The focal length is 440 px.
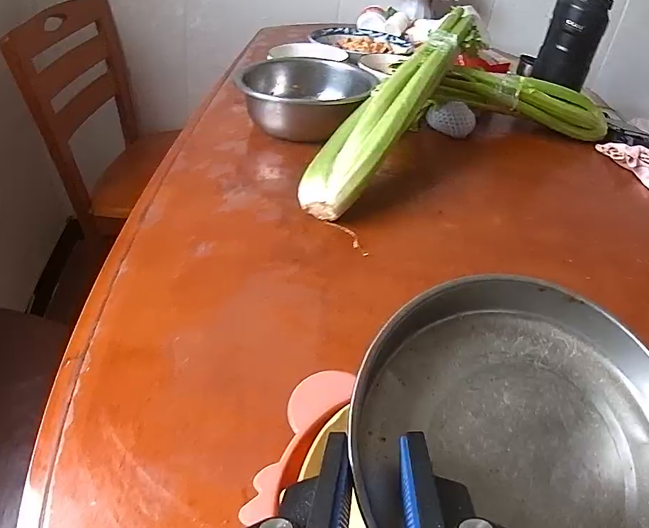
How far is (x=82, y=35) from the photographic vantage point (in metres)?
0.863

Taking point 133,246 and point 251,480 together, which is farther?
point 133,246

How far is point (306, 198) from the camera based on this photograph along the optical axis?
366 mm

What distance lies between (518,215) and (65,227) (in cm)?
139.3

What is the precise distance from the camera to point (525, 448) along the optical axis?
0.129 metres

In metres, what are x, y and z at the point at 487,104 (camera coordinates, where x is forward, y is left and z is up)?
(0.538, -0.212, 0.225)

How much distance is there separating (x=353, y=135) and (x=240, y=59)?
1.481 ft

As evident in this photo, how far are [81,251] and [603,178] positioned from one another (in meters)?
1.488

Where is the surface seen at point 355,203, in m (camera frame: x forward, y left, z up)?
(0.407, -0.028, 0.057)

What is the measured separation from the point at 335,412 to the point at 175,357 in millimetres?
117

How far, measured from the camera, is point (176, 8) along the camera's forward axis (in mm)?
950

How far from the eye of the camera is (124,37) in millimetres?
982

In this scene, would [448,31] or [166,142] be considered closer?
[448,31]

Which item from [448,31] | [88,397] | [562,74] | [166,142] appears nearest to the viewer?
[88,397]

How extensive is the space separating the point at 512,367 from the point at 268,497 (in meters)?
0.143

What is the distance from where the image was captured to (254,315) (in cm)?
30.2

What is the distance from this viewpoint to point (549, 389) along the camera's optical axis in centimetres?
14.4

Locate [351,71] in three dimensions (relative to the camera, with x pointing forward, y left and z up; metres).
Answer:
(0.519, -0.027, 0.247)

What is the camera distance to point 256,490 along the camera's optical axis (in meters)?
0.211

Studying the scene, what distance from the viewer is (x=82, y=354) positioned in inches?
10.51

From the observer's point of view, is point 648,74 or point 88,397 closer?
point 88,397

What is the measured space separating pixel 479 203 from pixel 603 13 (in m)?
0.508

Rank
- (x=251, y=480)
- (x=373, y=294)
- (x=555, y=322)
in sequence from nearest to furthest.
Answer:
1. (x=555, y=322)
2. (x=251, y=480)
3. (x=373, y=294)
